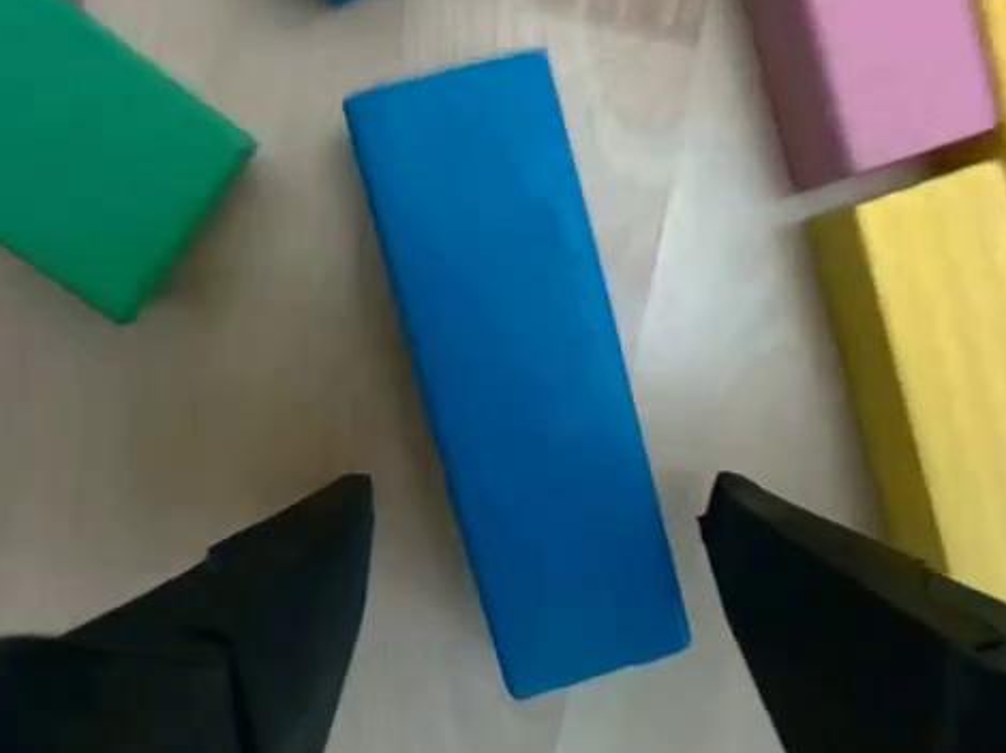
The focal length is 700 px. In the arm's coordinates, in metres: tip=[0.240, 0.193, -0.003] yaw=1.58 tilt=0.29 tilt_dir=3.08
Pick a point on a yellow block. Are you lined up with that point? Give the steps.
Yellow block: at (962, 388)
Spot straight below the gripper: (550, 498)
Offset right in the picture ≈ 0.062 m
Offset up in the picture ≈ 0.018 m
Picture right, in the arm's axes = (cos(yaw), sin(yaw)) = (cos(1.58), sin(1.58)) = (-0.009, 1.000)
Picture up, in the arm's axes = (-sin(yaw), cos(yaw)) = (-1.000, -0.009)
Move = offset right * picture right + offset up * picture up = 0.062 * (-0.009, 1.000) + 0.018 * (-1.000, -0.009) = (-0.019, 0.062) m
Target = tip + move = (0.240, 0.193) + (-0.019, 0.062) = (0.221, 0.255) m
Distance to move = sqrt((-0.019)^2 + 0.062^2) = 0.065 m
Lined up (within 0.02 m)? 0.065 >= 0.02, so no
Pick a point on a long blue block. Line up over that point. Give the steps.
Long blue block: at (512, 356)
Spot straight below the gripper: (550, 498)
Offset right in the picture ≈ -0.007 m
Offset up in the picture ≈ 0.023 m
Picture right, in the arm's axes = (cos(yaw), sin(yaw)) = (cos(1.58), sin(1.58)) = (-0.009, 1.000)
Picture up, in the arm's axes = (-sin(yaw), cos(yaw)) = (-1.000, -0.009)
Move = offset right * picture right + offset up * picture up = -0.007 * (-0.009, 1.000) + 0.023 * (-1.000, -0.009) = (-0.023, -0.007) m
Target = tip + move = (0.240, 0.193) + (-0.023, -0.007) = (0.217, 0.186) m
Distance to move = sqrt((-0.023)^2 + (-0.007)^2) = 0.024 m
Lined up before the move (within 0.02 m)? 0.024 >= 0.02, so no
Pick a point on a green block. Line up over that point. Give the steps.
Green block: at (54, 150)
Spot straight below the gripper: (550, 498)
Offset right in the picture ≈ -0.067 m
Offset up in the picture ≈ 0.049 m
Picture right, in the arm's axes = (cos(yaw), sin(yaw)) = (cos(1.58), sin(1.58)) = (-0.009, 1.000)
Picture up, in the arm's axes = (-sin(yaw), cos(yaw)) = (-1.000, -0.009)
Move = offset right * picture right + offset up * picture up = -0.067 * (-0.009, 1.000) + 0.049 * (-1.000, -0.009) = (-0.048, -0.067) m
Target = tip + move = (0.240, 0.193) + (-0.048, -0.067) = (0.192, 0.126) m
Distance to move = sqrt((-0.048)^2 + (-0.067)^2) = 0.082 m
Lined up before the move (within 0.02 m)? 0.082 >= 0.02, so no
